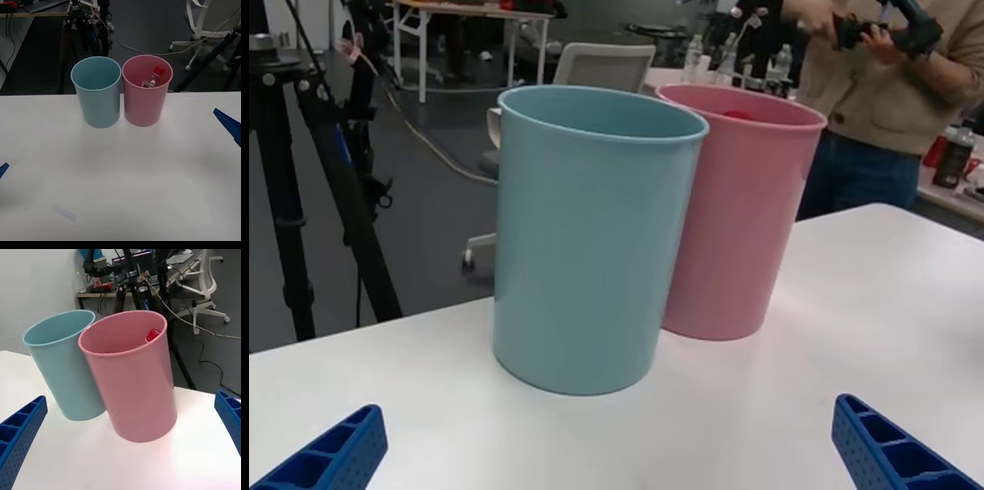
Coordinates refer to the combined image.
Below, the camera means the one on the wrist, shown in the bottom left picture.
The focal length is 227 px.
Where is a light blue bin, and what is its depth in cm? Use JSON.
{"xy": [66, 365], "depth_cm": 45.9}
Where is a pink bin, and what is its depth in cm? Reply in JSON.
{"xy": [132, 381], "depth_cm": 36.9}
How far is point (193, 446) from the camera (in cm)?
42.1
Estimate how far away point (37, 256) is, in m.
1.66
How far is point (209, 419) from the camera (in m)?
0.47
